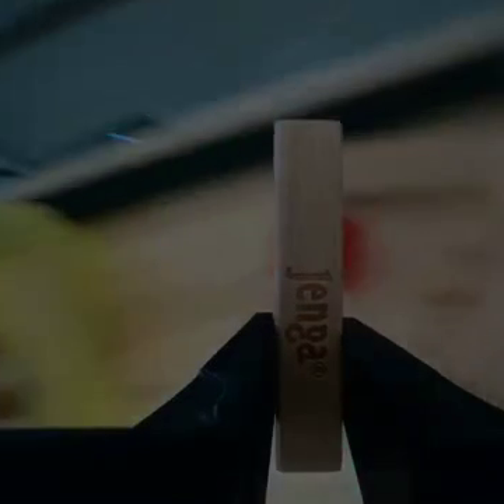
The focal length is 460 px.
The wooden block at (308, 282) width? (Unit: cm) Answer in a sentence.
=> The wooden block at (308, 282) is roughly 1.3 cm across.
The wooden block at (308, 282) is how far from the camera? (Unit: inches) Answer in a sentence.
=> The distance between the lens and the wooden block at (308, 282) is 3.8 in.
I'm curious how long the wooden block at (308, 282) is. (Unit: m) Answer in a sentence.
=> Measured along its longest side, the wooden block at (308, 282) is about 0.076 m.
